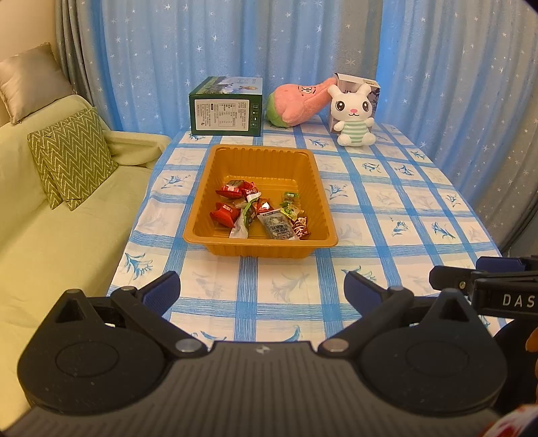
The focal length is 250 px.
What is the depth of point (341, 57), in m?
0.744
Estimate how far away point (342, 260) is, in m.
0.395
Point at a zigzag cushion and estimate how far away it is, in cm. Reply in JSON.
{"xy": [79, 163], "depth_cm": 91.5}
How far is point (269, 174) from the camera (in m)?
0.547
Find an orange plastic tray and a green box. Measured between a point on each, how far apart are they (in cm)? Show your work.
Orange plastic tray: pixel (277, 170), depth ≈ 54.2 cm
Green box: pixel (225, 105), depth ≈ 63.5 cm
Difference in the image plane ≈ 24.1 cm
Depth difference = 63.5 - 54.2 = 9.3 cm
Distance = √(difference in the image plane² + depth difference²) = √(24.1² + 9.3²) = 25.8 cm
